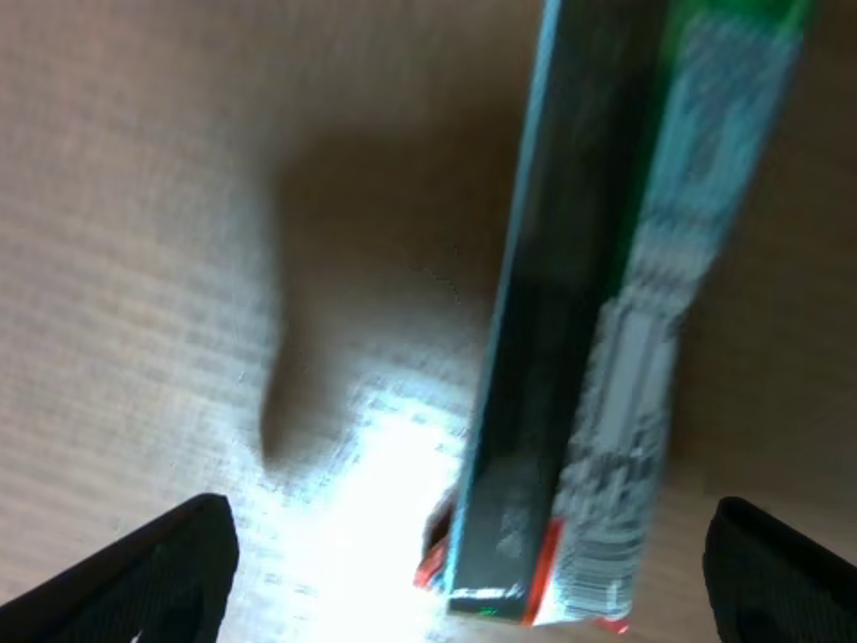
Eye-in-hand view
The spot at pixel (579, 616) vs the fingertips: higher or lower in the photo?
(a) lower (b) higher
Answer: (a) lower
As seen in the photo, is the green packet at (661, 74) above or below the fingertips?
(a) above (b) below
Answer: (a) above
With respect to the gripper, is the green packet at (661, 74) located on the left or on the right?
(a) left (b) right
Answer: (b) right
